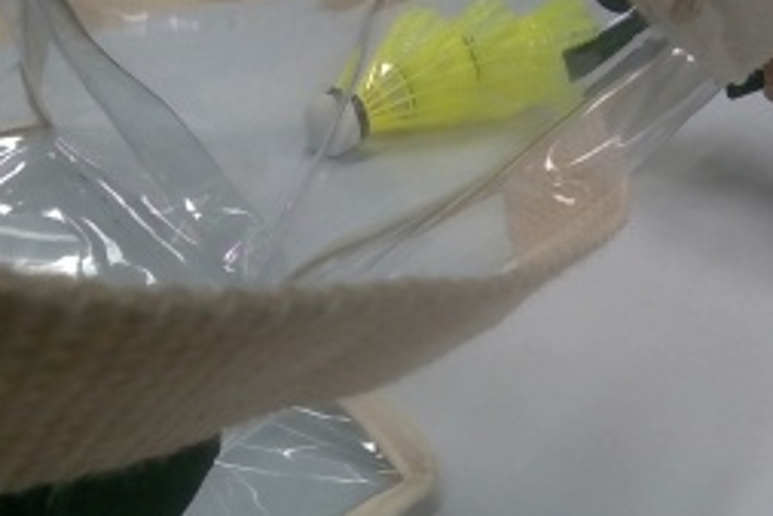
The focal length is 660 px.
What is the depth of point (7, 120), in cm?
27.7
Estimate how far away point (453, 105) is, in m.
0.320
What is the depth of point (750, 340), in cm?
25.3
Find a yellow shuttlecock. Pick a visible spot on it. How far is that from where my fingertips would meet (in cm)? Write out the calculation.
Where the fingertips would meet: pixel (516, 328), depth ≈ 11.2 cm
Yellow shuttlecock: pixel (465, 68), depth ≈ 32.0 cm
Forward = object depth - fingertip depth = 32.0 - 11.2 = 20.8 cm
Right of the fingertips ≈ -0.4 cm
Down from the fingertips ≈ -11.3 cm
Straight-line distance = sqrt(forward^2 + right^2 + down^2) = sqrt(20.8^2 + (-0.4)^2 + (-11.3)^2) = 23.7 cm
